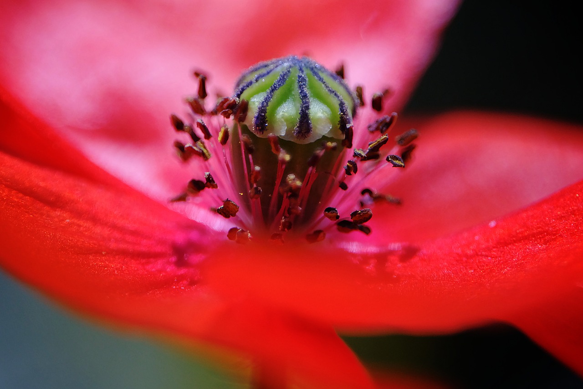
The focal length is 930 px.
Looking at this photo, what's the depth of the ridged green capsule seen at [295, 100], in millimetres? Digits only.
56
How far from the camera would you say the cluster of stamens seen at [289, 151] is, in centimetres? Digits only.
5.6
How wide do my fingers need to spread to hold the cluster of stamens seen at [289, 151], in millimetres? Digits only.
14
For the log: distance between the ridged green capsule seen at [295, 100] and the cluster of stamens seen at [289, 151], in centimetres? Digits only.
0.3
